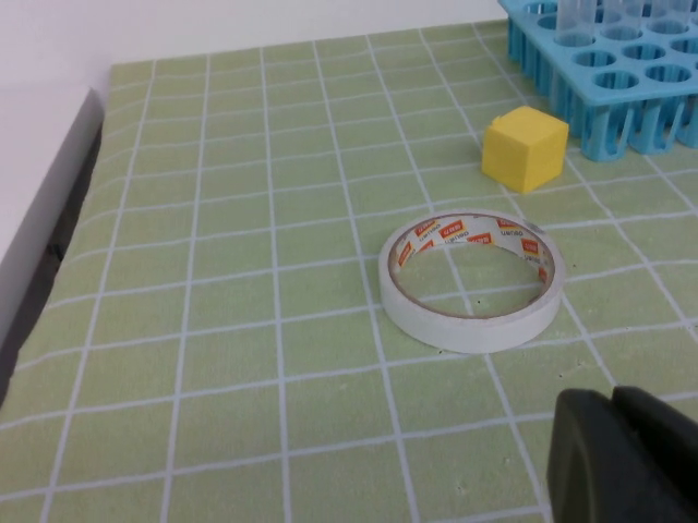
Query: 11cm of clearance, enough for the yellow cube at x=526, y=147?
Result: yes
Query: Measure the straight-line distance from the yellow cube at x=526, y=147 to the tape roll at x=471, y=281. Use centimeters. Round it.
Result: 9cm
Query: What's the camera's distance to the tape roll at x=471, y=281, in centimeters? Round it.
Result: 35cm
